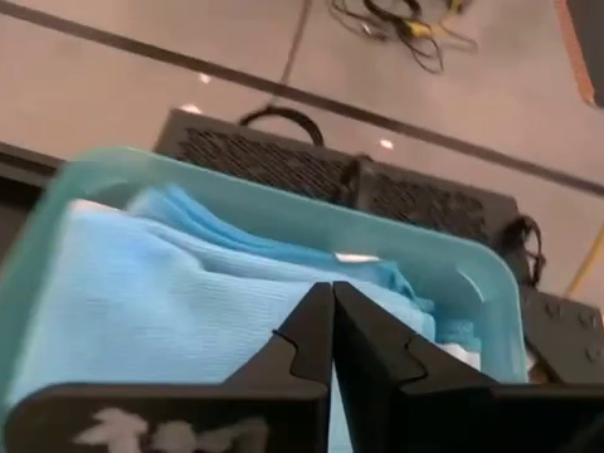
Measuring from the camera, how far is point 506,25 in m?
2.304

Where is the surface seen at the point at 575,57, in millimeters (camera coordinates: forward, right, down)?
(2265, 1494, -925)

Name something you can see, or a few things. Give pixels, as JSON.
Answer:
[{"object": "blue towel", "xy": [189, 320]}]

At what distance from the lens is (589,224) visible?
1.608 m

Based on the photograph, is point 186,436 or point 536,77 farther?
point 536,77

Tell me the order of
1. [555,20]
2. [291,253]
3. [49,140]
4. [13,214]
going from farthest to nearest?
[555,20], [49,140], [13,214], [291,253]

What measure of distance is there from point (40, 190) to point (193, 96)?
130.6 centimetres

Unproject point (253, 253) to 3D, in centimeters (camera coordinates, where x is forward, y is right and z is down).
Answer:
(16.2, -1.9, 1.1)

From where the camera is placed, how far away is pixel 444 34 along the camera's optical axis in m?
2.087

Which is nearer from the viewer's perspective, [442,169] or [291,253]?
[291,253]

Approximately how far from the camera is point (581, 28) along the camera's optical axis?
2.467 metres

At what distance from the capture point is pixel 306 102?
1576 mm

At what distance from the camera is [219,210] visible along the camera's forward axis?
0.558 ft

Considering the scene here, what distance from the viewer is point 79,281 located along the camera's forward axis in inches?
5.55

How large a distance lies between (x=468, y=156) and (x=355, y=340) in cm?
172.0

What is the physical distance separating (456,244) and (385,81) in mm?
1735

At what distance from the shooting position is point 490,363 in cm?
16.8

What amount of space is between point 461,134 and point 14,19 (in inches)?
67.72
